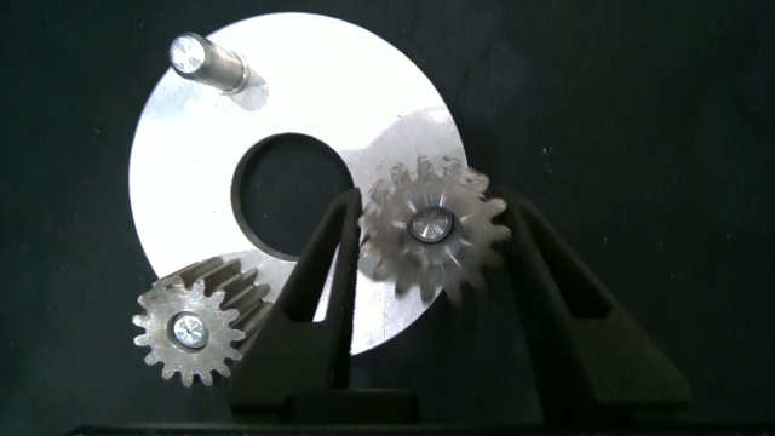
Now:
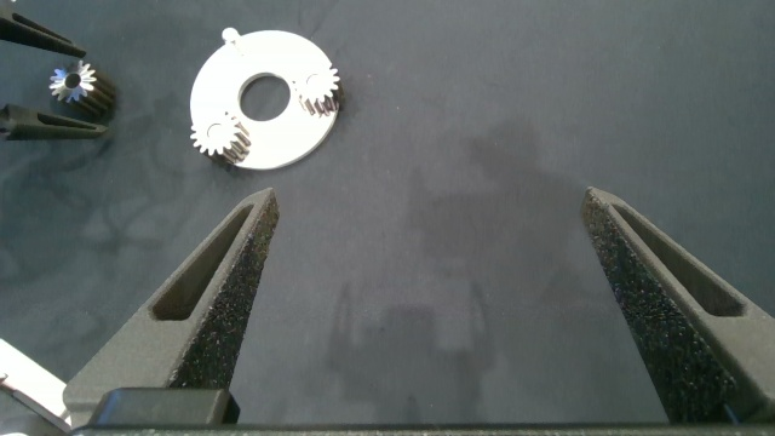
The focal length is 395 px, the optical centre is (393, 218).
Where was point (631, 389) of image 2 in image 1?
out of view
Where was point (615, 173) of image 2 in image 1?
out of view
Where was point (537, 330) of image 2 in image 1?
out of view
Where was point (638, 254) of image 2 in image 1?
on the gripper
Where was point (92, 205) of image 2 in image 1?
out of view
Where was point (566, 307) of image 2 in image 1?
out of view
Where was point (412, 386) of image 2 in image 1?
out of view
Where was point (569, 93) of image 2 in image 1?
out of view
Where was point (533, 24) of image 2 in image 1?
out of view
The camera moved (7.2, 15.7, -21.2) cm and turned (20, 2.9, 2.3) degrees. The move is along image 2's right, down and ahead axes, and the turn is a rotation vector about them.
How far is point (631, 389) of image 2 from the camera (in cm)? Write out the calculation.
Same point in image 1: out of view, so can't triangulate
Estimated depth ≈ 30.1 cm
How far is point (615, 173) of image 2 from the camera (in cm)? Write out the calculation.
Same point in image 1: out of view, so can't triangulate
Estimated depth ≈ 33.8 cm
